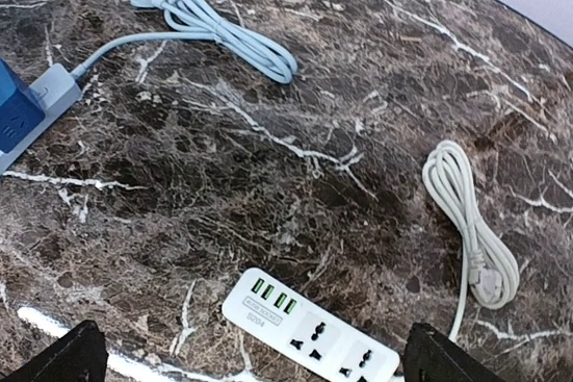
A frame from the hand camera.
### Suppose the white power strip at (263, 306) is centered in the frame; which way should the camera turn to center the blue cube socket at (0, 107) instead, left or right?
left

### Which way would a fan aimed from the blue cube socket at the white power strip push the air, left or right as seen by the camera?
right

